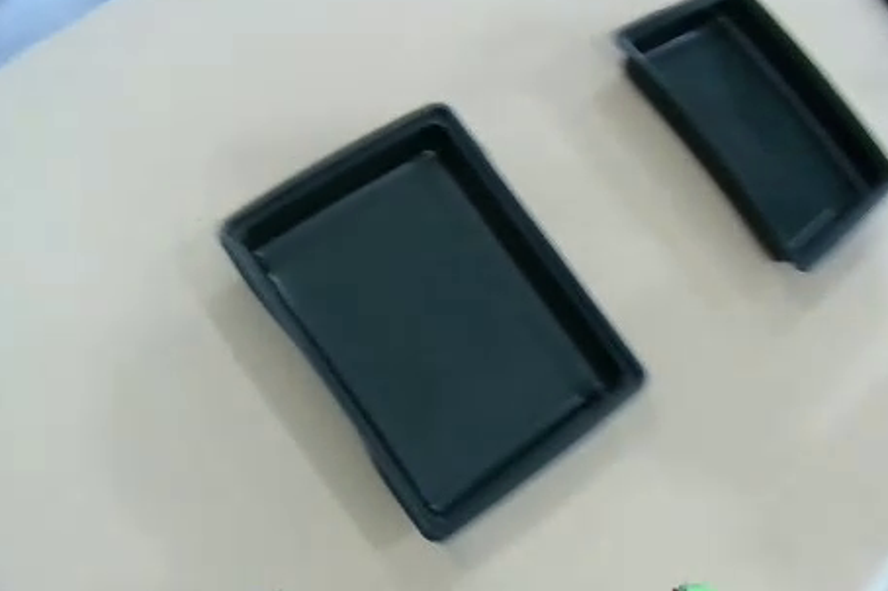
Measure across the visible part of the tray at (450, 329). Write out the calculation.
Real size ≈ 18.4 cm
Opposite edges: (325, 161), (541, 464)
Size in pixels = √((541 − 325)² + (464 − 161)²) = 372 px
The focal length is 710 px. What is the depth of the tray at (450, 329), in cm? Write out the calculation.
Depth = focal length × real size / size in pixels = 710 × 18.4 / 372 = 35.1 cm
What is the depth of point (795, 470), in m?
0.398
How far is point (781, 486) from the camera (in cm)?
39.4
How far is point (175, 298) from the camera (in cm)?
33.9
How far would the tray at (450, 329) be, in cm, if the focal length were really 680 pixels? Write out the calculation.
Depth = focal length × real size / size in pixels = 680 × 18.4 / 372 = 33.6 cm
